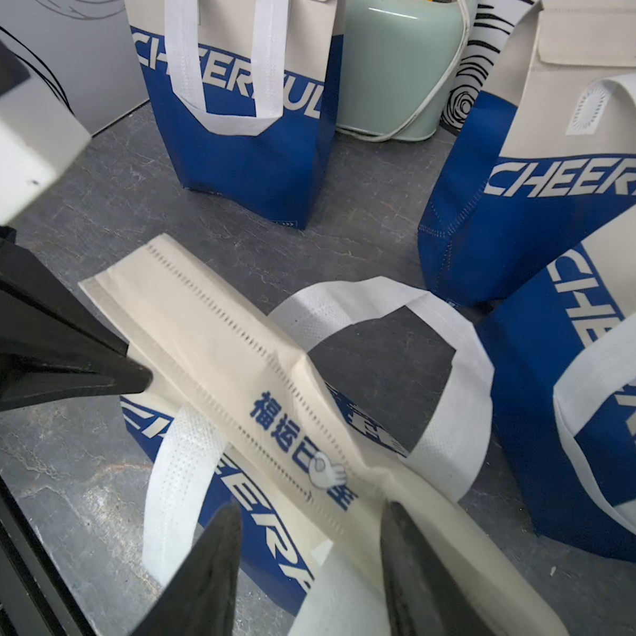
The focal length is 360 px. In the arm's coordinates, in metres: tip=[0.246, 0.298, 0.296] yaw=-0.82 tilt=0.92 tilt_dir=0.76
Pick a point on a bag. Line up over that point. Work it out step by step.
Bag: pixel (573, 140)
Spot straight below the gripper: (316, 508)
Error right in the image ≈ 0.192 m
Error up in the image ≈ 0.232 m
Image right, in the arm's axes = (cos(yaw), sin(yaw)) = (cos(-0.82), sin(-0.82)) = (0.682, -0.731)
Image up, in the arm's axes = (-sin(yaw), cos(yaw)) = (0.731, 0.682)
Move = error right * image right + error up * image up = 0.192 * (0.682, -0.731) + 0.232 * (0.731, 0.682) = (0.301, 0.018) m
Target = tip + move = (0.246, 0.298) + (0.301, 0.018) = (0.547, 0.316) m
Distance to move = sqrt(0.301^2 + 0.018^2) = 0.302 m
Lined up already (within 0.02 m)? 0.302 >= 0.02, so no
